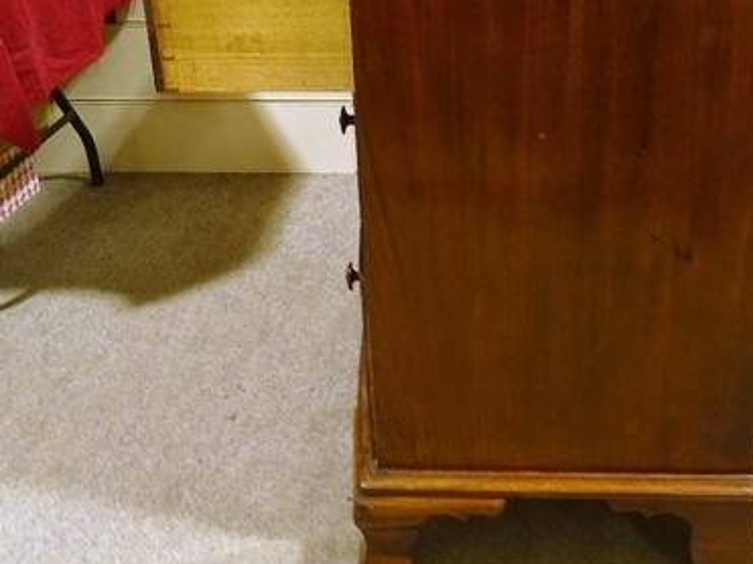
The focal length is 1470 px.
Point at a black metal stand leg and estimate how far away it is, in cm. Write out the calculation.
Pixel: (80, 132)
Endpoints: (53, 90), (104, 183)
Size in the image = sqrt((104 - 53)^2 + (183 - 90)^2) = 106 px
True size: about 18.0 cm
Depth = focal length * true size / size in the image = 1470 * 18.0 / 106 = 249.6 cm
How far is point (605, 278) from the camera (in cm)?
140.6
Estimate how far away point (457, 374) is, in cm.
145.7
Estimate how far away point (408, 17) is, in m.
1.303
